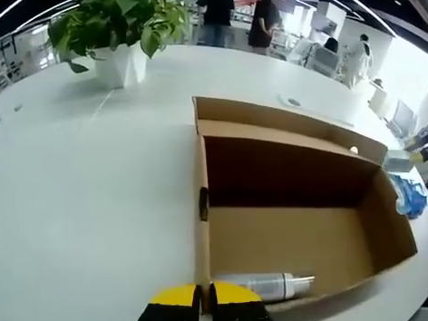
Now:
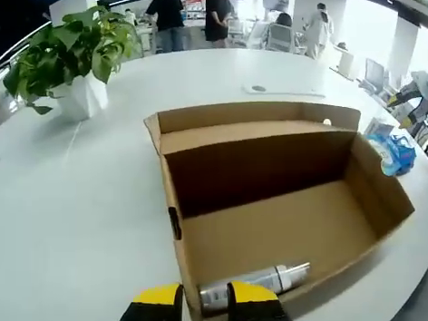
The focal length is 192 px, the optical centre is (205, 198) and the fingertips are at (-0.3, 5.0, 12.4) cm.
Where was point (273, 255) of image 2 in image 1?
[282, 261]
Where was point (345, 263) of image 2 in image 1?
[344, 286]
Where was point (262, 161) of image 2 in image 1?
[291, 169]
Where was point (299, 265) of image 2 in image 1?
[305, 277]
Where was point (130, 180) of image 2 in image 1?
[155, 157]
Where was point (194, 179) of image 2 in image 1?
[226, 169]
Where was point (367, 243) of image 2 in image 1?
[367, 273]
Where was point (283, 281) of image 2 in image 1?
[287, 289]
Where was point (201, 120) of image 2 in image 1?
[239, 115]
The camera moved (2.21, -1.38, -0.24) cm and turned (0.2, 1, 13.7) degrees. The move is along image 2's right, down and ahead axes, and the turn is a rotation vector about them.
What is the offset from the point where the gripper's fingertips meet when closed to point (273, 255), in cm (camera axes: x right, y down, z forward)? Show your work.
Match in image 1: (282, 261)
Lens distortion: too large to triangulate
Estimated depth ≈ 20.9 cm
Right of the camera ≈ 8.0 cm
Down from the camera ≈ 6.6 cm
Offset = (right, down, depth) - fingertips = (8.0, 6.6, 20.9) - (-0.3, 5.0, 12.4) = (8.3, 1.6, 8.5) cm
Is that point where the fingertips would close? no
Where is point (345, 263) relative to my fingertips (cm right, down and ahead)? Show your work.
Match in image 1: (344, 286)
Lens distortion: too large to triangulate
Estimated depth ≈ 19.4 cm
Right of the camera ≈ 18.7 cm
Down from the camera ≈ 8.6 cm
Offset = (right, down, depth) - fingertips = (18.7, 8.6, 19.4) - (-0.3, 5.0, 12.4) = (19.0, 3.6, 7.0) cm
Is that point where the fingertips would close? no
